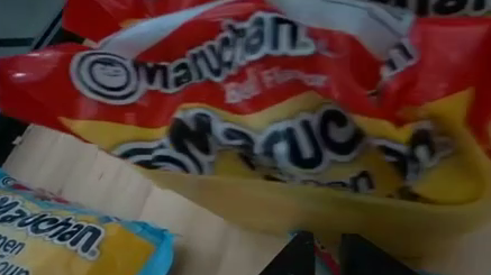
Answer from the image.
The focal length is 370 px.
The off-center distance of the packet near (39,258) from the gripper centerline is 11 centimeters to the left.
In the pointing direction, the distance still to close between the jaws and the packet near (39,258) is 3 centimeters.
